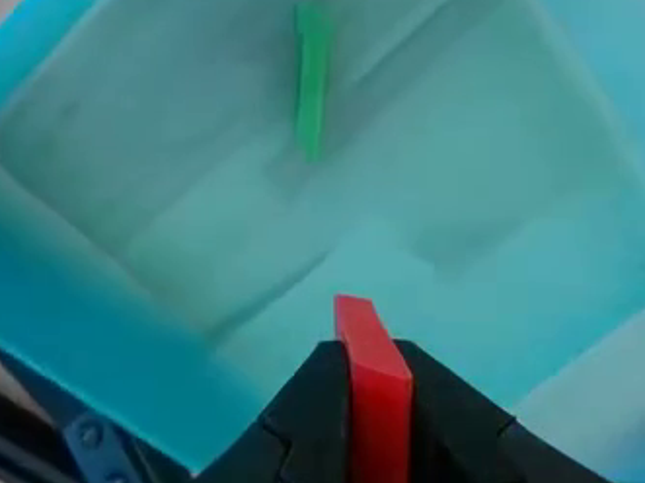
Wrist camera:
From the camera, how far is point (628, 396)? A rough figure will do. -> 12 in
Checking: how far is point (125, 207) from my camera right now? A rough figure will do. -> 9 in
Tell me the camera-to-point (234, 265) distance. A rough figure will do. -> 9 in
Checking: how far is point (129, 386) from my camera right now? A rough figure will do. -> 8 in
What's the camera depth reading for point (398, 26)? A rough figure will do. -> 8 in
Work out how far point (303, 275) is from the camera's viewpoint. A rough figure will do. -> 10 in
